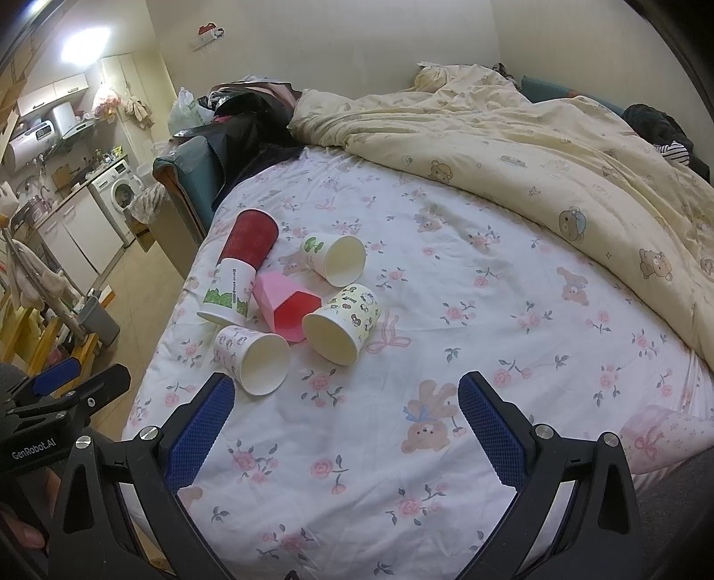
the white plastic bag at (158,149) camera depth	0.763 metres.
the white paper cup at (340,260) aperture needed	0.082 metres.
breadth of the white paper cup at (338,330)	0.058 metres.
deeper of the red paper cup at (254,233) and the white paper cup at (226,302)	The red paper cup.
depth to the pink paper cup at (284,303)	0.294 metres.
